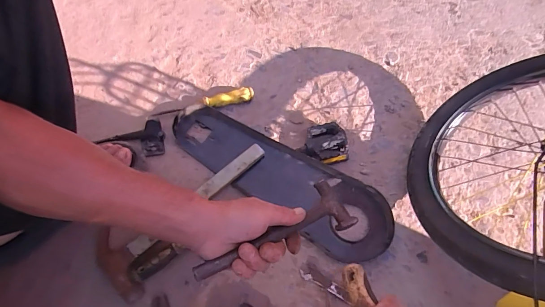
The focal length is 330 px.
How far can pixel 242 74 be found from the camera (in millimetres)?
728

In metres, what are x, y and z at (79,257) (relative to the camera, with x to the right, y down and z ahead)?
(-0.305, 0.164, 0.520)

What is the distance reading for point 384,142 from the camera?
679 millimetres

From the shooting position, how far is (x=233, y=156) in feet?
2.066

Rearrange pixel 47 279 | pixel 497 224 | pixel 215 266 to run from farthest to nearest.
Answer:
pixel 497 224 → pixel 47 279 → pixel 215 266

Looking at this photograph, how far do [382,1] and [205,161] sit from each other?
616mm

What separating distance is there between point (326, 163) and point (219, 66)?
0.324m

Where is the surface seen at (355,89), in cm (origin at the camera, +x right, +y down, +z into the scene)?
(18.4, -14.3, 73.3)

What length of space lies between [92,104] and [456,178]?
74.0 centimetres

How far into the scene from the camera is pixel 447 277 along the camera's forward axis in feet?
1.872

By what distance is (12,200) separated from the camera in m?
0.327

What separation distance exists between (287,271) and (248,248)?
19.6cm

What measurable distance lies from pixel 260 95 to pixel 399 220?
36.7 centimetres

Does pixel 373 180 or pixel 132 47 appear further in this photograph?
pixel 132 47

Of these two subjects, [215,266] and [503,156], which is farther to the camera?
[503,156]

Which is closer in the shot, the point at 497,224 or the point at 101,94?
the point at 497,224

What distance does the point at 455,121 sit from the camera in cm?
62.0

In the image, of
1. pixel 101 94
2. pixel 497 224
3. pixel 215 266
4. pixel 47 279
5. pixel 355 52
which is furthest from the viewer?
pixel 355 52

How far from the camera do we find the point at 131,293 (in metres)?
0.488

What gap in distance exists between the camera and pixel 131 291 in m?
0.490

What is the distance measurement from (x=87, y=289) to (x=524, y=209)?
780mm

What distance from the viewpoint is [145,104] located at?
26.28 inches

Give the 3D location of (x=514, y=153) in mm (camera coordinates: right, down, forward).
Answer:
(488, 0, 663)
